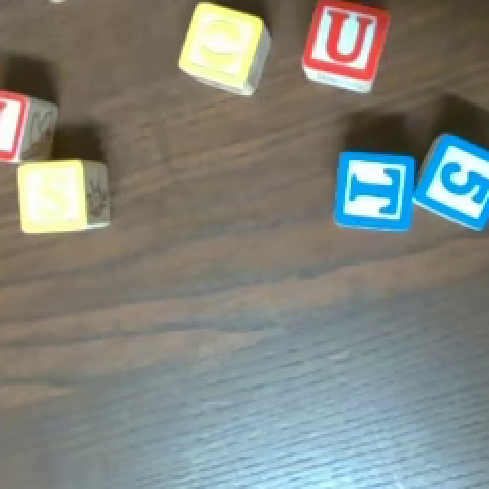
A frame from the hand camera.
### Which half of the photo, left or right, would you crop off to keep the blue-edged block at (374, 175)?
left

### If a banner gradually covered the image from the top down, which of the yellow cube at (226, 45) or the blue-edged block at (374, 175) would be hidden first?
the yellow cube

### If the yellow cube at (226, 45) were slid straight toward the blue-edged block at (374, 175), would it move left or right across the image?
right

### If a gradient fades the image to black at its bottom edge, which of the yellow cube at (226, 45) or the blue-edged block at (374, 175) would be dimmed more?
the blue-edged block

